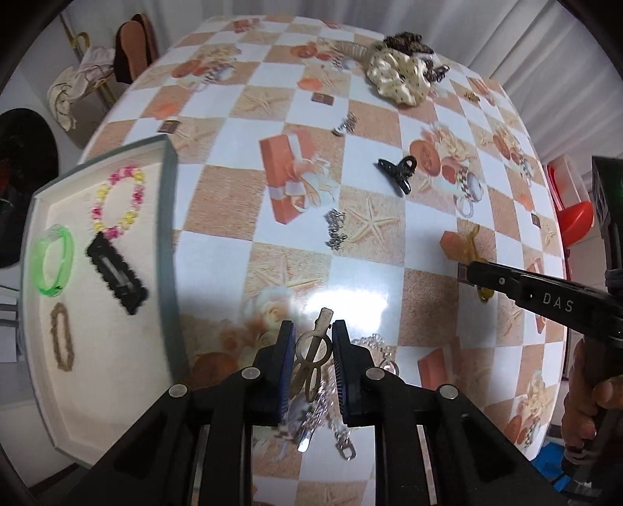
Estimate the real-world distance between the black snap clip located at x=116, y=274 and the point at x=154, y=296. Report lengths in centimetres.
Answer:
I get 4.3 centimetres.
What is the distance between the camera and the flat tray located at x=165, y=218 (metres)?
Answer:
Somewhere near 0.158 metres.
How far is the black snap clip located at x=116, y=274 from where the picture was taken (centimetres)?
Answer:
That's 15.0 centimetres.
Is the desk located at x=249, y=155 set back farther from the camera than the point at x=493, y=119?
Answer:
no
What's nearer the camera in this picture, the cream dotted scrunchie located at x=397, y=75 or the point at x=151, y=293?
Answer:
Looks like the point at x=151, y=293.
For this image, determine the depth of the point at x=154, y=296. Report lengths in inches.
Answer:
Around 6.2 inches.
